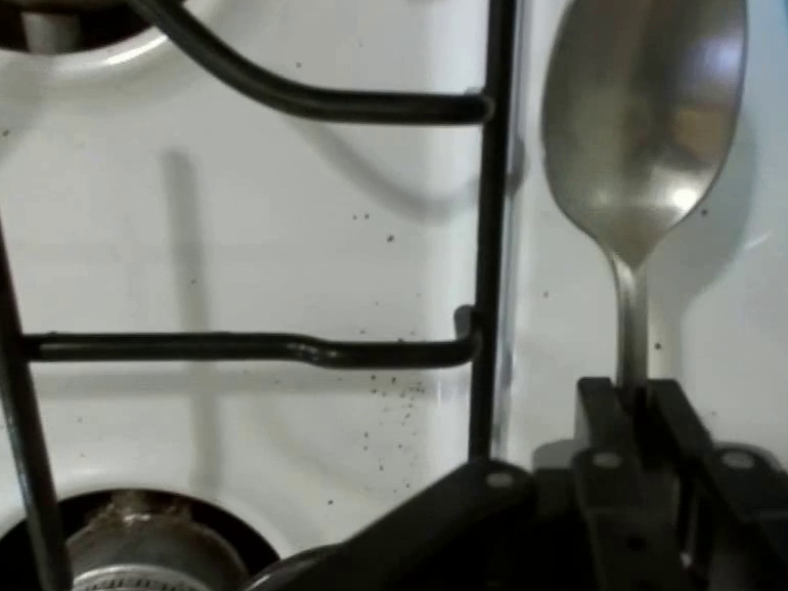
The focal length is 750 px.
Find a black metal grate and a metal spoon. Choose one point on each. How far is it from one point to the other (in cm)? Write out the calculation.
Black metal grate: at (7, 348), depth ≈ 16.6 cm
Metal spoon: at (649, 54), depth ≈ 15.1 cm
Offset in the image plane ≈ 15.0 cm
Depth offset = 16.6 − 15.1 = 1.5 cm
Distance = √(offset in the image plane² + depth offset²) = √(15.0² + 1.5²) = 15.1 cm
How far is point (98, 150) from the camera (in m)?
0.200
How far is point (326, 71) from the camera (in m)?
0.201
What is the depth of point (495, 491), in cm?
11.6
